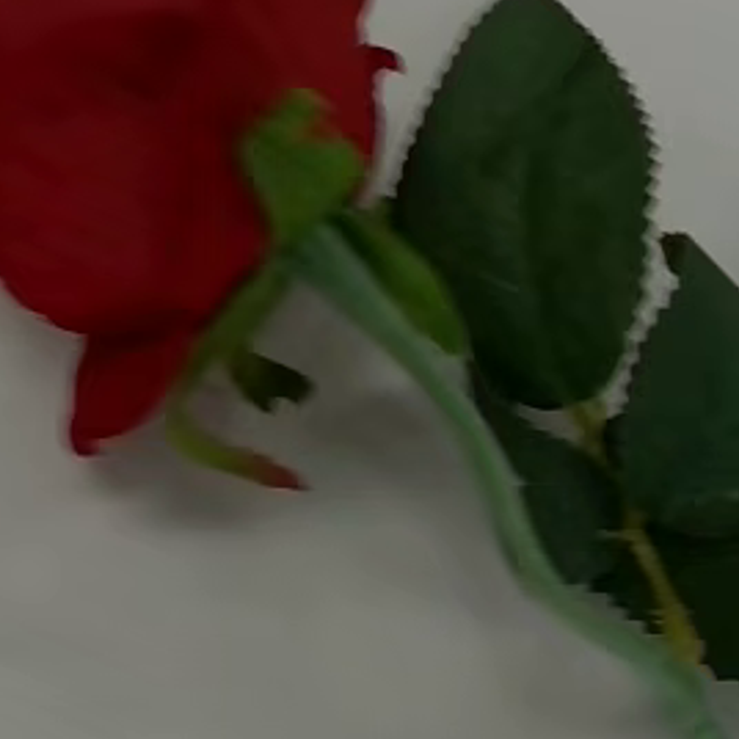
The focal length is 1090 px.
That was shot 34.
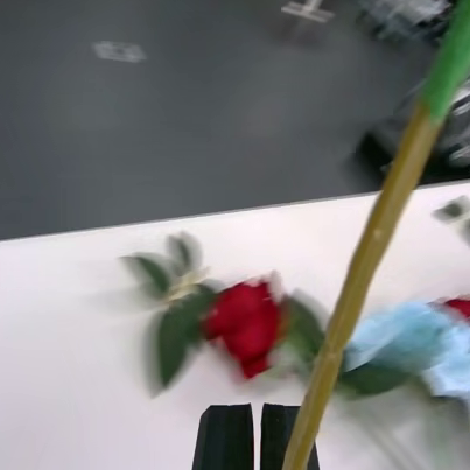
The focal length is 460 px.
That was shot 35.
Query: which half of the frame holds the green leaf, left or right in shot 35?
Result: right
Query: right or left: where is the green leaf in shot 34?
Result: right
